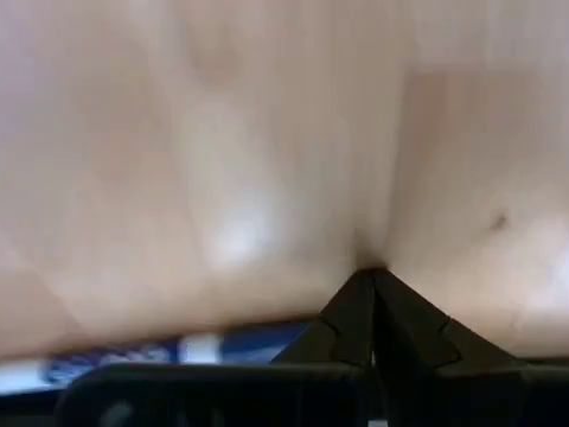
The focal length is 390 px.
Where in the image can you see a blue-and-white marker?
(119,356)

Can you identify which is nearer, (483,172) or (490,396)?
(490,396)

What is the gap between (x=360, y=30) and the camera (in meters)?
0.06

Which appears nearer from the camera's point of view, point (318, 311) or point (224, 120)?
point (224, 120)

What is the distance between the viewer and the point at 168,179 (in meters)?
0.08

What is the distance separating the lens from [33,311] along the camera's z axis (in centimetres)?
11.2

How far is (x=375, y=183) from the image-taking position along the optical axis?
0.08m

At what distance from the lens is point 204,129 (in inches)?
2.93

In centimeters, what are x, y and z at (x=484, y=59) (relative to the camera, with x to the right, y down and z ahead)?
(3.5, -2.7, 6.4)

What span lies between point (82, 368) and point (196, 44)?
0.354 feet

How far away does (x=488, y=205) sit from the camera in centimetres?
8.5

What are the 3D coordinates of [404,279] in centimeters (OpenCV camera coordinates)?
(3.3, 1.8, 10.1)

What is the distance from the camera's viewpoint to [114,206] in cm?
8.7

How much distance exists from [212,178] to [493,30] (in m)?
0.06

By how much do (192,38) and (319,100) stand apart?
2.3 centimetres

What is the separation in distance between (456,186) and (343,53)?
39 millimetres

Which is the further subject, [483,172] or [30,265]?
[30,265]

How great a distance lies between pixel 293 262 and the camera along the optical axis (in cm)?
9.7
